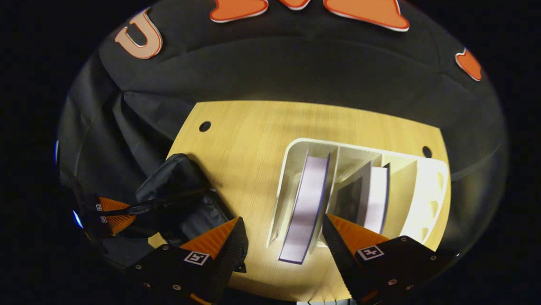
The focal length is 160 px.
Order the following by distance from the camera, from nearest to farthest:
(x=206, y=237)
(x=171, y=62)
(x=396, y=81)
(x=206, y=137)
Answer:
(x=206, y=237) < (x=396, y=81) < (x=171, y=62) < (x=206, y=137)

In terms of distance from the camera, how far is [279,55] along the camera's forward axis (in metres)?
0.289

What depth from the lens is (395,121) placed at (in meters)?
0.410

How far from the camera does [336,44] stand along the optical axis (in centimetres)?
20.7

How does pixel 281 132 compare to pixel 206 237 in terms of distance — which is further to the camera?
pixel 281 132

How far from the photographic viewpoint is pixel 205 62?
33.7 cm

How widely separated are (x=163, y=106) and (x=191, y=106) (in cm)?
19.3

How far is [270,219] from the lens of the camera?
37.0 cm

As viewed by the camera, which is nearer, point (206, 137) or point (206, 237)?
point (206, 237)

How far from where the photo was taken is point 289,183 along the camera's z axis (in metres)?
0.376

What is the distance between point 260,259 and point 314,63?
23.00 inches

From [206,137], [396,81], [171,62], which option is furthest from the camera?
[206,137]

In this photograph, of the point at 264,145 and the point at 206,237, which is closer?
the point at 206,237

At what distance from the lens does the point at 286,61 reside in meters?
0.304

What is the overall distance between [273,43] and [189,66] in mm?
283

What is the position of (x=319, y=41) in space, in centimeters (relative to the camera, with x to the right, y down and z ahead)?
(9.4, -25.2, 21.4)

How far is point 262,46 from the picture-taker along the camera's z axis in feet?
0.866

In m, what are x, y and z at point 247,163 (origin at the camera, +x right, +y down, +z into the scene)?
(-0.071, 0.038, 0.457)

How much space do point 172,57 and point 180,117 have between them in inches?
20.58

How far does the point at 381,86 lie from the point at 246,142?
45.0 cm

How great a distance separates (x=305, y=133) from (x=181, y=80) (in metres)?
0.508

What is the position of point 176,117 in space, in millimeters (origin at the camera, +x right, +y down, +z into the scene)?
(-561, -233, 754)

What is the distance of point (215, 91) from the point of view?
1.716 feet
